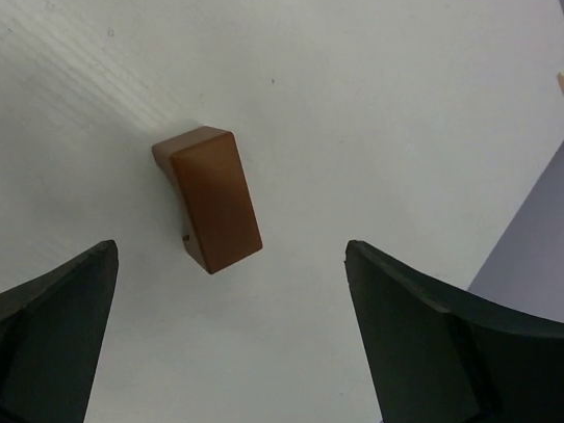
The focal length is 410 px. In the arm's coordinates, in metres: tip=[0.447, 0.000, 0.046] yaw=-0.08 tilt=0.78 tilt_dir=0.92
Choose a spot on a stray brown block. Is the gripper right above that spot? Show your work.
Stray brown block: pixel (208, 199)
Spot straight below the gripper: (206, 220)
Gap right in the image ≈ 0.001 m
Gap up in the image ≈ 0.009 m
Image right, in the arm's axes = (cos(yaw), sin(yaw)) = (cos(-0.08), sin(-0.08)) = (0.997, -0.080)
Image up, in the arm's axes = (-sin(yaw), cos(yaw)) = (0.080, 0.997)
Move = gap right · image right + gap up · image up = 0.001 · (0.997, -0.080) + 0.009 · (0.080, 0.997) = (0.002, 0.009) m
Goal = tip + move = (0.447, 0.000) + (0.002, 0.009) = (0.449, 0.009) m
Length of the move = √(0.002² + 0.009²) = 0.009 m
Lined up (within 0.02 m)? 0.009 < 0.02, so yes
